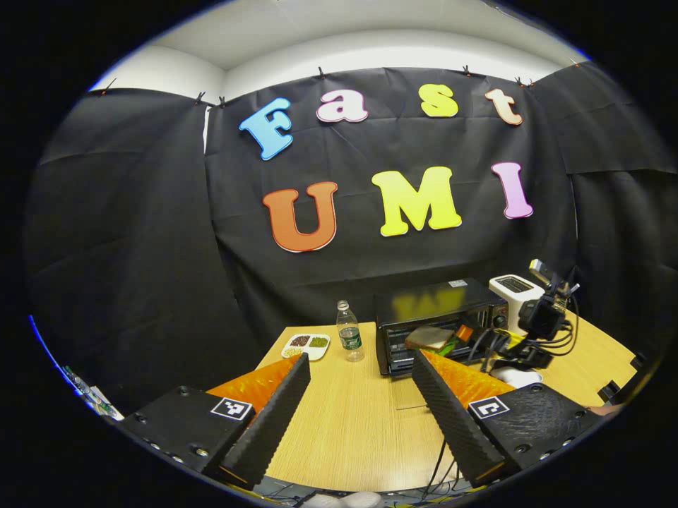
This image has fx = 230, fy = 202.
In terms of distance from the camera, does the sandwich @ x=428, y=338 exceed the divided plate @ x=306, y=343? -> No.
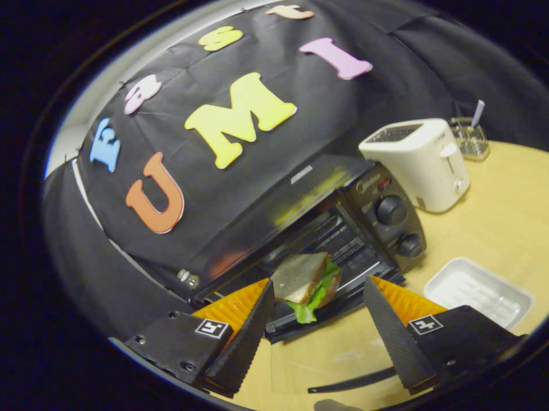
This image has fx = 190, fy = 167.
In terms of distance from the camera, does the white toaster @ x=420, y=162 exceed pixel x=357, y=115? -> No.
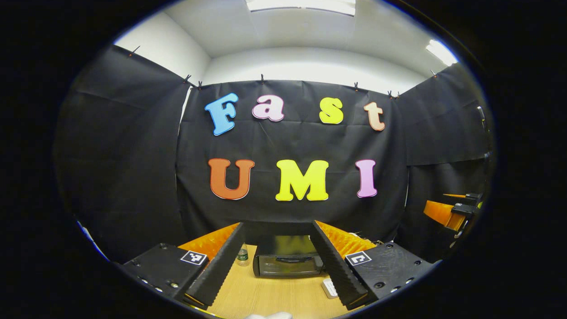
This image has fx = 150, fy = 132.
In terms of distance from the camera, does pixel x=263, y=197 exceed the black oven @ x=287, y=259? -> Yes.
